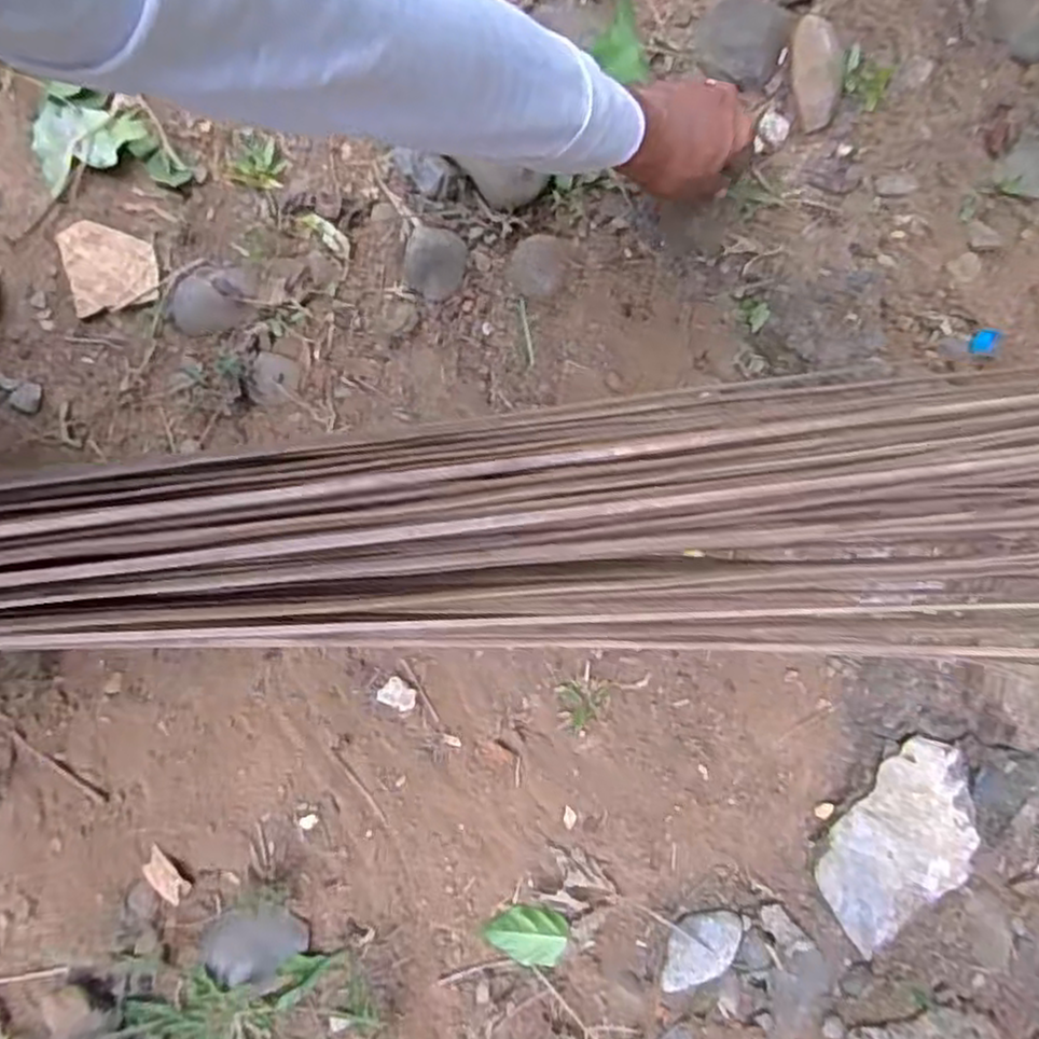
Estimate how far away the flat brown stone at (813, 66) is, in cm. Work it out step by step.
Opposite edges: (814, 14), (814, 132)
True size ≈ 8.5 cm
Apparent size = 132 − 14 = 118 px
Focal length ≈ 770 px
Distance = focal length × true size ÷ apparent size = 770 × 8.5 ÷ 118 = 55.5 cm
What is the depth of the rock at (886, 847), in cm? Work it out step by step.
Opposite edges: (817, 887), (968, 767)
True size ≈ 12.0 cm
Apparent size = √((968 − 817)² + (887 − 767)²) = 193 px
Distance = focal length × true size ÷ apparent size = 770 × 12.0 ÷ 193 = 47.9 cm
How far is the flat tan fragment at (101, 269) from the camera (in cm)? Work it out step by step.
Opposite edges: (87, 220), (111, 312)
True size ≈ 7.1 cm
Apparent size = √((111 − 87)² + (312 − 220)²) = 95 px
Distance = focal length × true size ÷ apparent size = 770 × 7.1 ÷ 95 = 57.5 cm
